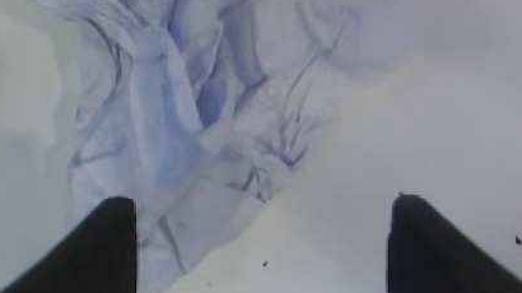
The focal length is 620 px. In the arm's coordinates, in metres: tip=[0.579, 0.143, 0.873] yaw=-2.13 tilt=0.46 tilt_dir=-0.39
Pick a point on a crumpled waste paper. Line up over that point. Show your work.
Crumpled waste paper: at (187, 110)
Spot straight below the gripper: (282, 190)
Gap right in the picture ≈ -0.021 m
Gap up in the picture ≈ 0.026 m
Picture right, in the arm's axes = (cos(yaw), sin(yaw)) = (cos(-2.13), sin(-2.13)) = (-0.531, -0.848)
Picture up, in the arm's axes = (-sin(yaw), cos(yaw)) = (0.848, -0.531)
Move = gap right × picture right + gap up × picture up = -0.021 × (-0.531, -0.848) + 0.026 × (0.848, -0.531) = (0.033, 0.004) m
Target = tip + move = (0.579, 0.143) + (0.033, 0.004) = (0.612, 0.147) m
Distance to move = √(0.033² + 0.004²) = 0.033 m
Lined up to begin with (within 0.02 m)? 0.033 ≥ 0.02, so no
